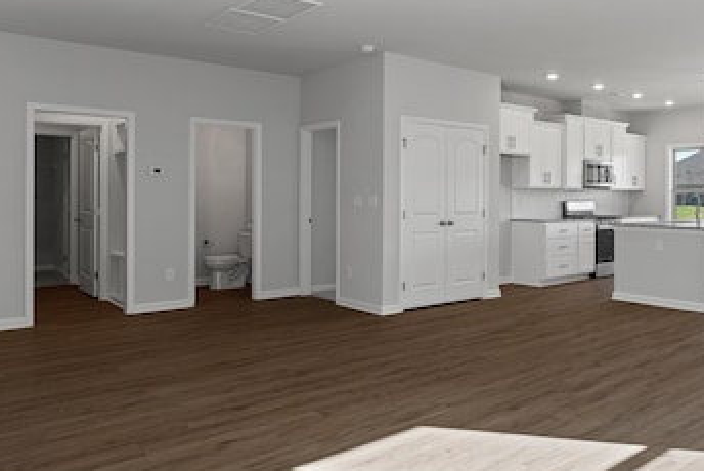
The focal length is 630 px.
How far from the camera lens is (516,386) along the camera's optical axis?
4062 millimetres

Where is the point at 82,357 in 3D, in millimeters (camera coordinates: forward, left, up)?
(5249, 2003, -918)

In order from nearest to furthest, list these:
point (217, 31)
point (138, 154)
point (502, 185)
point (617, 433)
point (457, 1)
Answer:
point (617, 433)
point (457, 1)
point (217, 31)
point (138, 154)
point (502, 185)

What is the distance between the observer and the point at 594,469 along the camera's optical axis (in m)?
2.76

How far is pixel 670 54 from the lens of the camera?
19.6ft

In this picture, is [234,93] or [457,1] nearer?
[457,1]

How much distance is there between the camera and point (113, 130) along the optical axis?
7551 mm

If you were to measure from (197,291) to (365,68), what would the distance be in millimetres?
3685

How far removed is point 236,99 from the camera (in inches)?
293

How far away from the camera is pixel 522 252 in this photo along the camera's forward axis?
853cm

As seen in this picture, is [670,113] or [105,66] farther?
[670,113]

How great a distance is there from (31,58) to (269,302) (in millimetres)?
3379

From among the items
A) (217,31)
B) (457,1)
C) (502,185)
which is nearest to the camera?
(457,1)

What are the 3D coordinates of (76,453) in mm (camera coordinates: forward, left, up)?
(3325, 1287, -1040)

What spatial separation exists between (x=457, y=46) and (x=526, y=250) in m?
3.51

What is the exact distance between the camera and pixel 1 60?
20.5 feet

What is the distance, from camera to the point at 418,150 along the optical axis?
22.0ft

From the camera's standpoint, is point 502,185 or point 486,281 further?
point 502,185

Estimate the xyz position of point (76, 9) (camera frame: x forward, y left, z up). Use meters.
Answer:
(5.34, 2.14, 1.81)

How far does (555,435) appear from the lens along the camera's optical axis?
10.5ft

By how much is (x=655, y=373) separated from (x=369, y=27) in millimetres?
3661

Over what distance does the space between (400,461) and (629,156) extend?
8.39m

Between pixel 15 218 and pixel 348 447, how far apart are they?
4549mm
